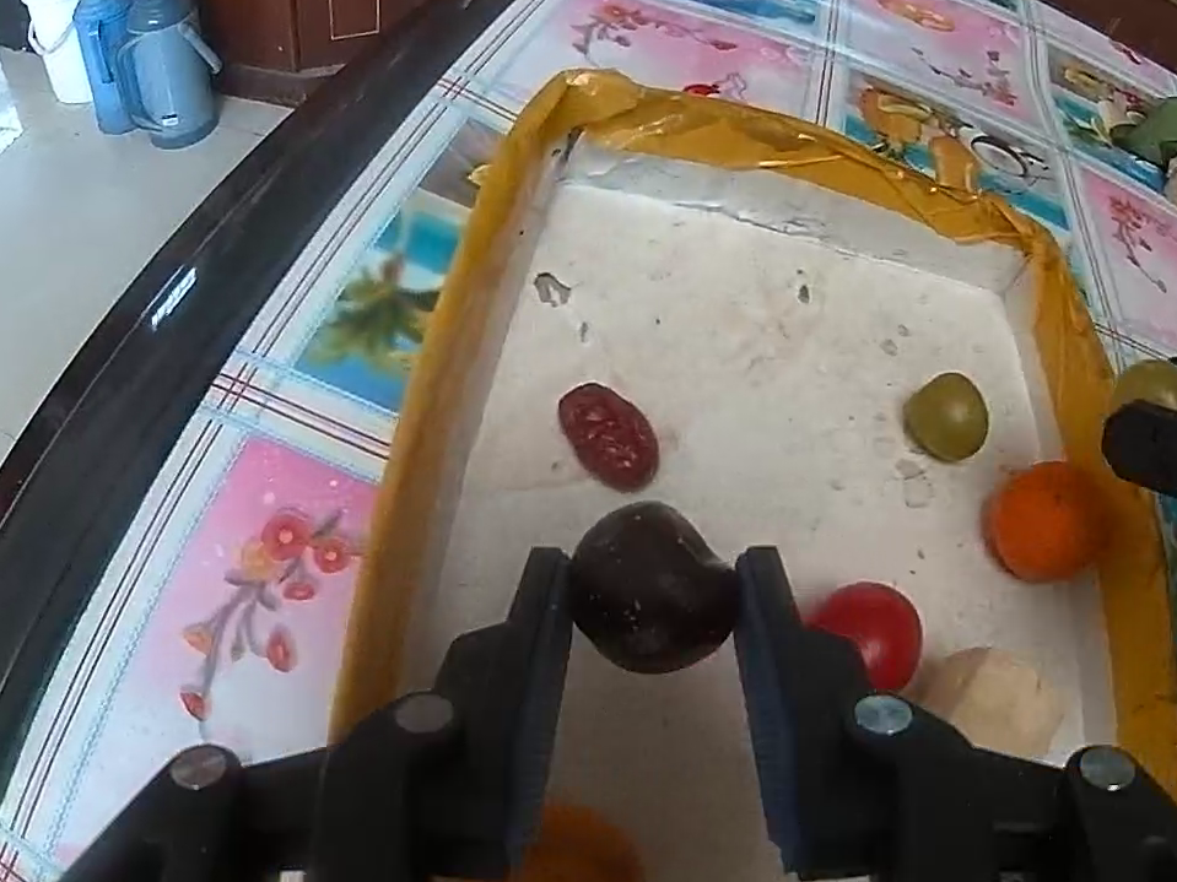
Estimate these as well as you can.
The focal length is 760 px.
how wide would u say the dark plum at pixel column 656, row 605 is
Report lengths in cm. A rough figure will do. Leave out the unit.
3
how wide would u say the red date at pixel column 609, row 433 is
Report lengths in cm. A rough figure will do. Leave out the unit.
2
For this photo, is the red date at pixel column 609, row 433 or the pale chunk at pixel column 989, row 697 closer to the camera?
pale chunk
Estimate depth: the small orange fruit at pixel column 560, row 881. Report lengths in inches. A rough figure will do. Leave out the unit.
4
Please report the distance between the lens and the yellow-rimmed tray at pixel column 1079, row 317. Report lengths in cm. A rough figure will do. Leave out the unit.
22
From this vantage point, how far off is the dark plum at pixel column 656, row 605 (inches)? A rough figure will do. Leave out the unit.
4
